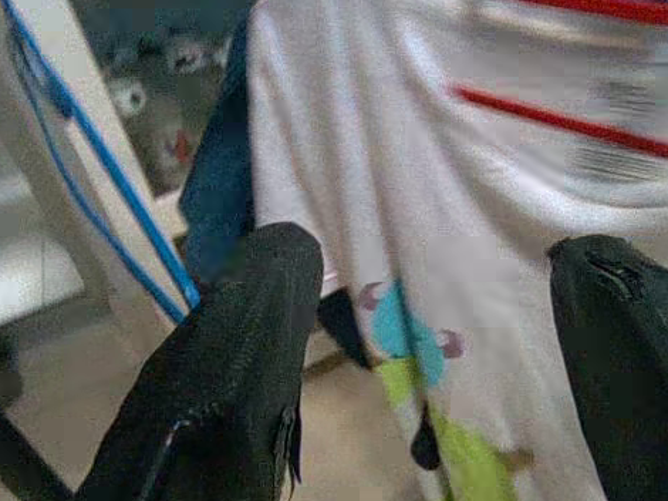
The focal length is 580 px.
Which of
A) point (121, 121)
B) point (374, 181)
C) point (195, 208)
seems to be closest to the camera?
point (374, 181)

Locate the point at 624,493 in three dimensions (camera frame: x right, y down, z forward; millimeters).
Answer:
(38, 32, 75)

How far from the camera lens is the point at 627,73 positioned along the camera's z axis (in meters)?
0.221

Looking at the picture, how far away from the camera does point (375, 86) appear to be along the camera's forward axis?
0.302 m

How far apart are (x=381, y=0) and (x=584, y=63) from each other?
0.329 feet

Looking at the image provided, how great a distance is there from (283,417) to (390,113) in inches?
9.80

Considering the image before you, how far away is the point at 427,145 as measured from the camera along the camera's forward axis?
0.306 meters

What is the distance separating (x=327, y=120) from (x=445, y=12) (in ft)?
0.344

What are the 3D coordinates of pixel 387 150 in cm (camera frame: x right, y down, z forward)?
(3.0, -5.6, 32.2)

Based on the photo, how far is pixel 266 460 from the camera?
0.241 feet

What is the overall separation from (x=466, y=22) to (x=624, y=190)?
0.104 meters

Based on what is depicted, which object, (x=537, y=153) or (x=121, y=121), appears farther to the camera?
(x=121, y=121)

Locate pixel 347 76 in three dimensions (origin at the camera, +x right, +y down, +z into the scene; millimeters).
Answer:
(7, -94, 309)

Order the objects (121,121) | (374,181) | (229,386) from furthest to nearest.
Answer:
(121,121) > (374,181) > (229,386)

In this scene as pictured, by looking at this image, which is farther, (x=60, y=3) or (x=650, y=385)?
(x=60, y=3)

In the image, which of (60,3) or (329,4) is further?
(60,3)

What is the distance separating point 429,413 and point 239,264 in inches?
16.63

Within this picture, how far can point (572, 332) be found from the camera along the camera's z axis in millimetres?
90

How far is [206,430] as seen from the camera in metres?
0.063

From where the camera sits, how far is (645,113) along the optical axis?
0.743 feet

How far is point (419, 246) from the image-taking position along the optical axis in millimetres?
352

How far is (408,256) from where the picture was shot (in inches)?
14.36

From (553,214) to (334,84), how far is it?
13.8 cm
